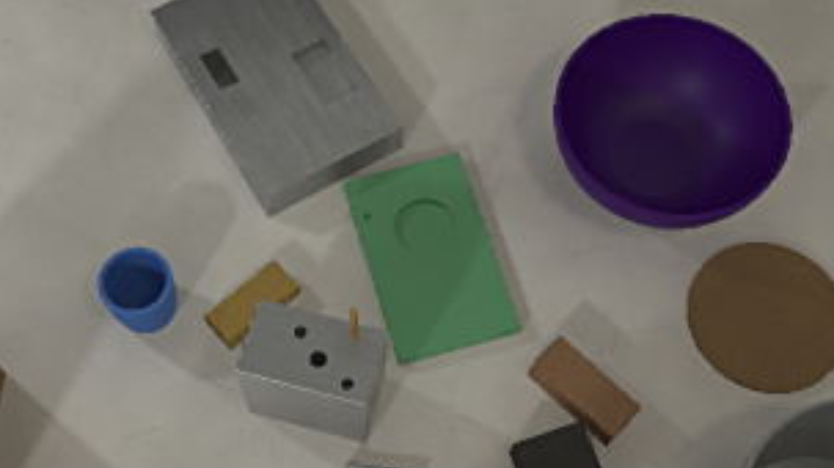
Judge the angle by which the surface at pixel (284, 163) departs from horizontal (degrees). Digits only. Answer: 0
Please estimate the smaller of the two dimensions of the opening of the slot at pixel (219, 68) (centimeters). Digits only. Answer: 1.4
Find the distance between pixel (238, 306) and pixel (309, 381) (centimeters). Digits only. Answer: 10.3
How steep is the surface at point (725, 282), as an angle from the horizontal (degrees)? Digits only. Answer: 0
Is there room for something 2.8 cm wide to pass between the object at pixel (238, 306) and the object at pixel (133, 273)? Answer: no
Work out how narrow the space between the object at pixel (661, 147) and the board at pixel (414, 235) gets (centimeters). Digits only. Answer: 5.9
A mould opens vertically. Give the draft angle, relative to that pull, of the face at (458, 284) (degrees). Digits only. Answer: 90
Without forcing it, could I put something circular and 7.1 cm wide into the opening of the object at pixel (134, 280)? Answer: no
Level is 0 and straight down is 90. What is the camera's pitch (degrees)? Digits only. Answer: 65
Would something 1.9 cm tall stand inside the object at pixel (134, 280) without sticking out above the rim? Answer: yes
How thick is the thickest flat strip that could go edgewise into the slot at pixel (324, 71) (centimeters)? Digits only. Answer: 2.4
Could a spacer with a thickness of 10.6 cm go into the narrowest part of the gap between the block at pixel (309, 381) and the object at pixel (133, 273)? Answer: no
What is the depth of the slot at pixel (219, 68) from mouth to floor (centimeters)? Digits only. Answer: 2.3
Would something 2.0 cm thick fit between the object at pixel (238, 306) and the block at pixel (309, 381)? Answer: no
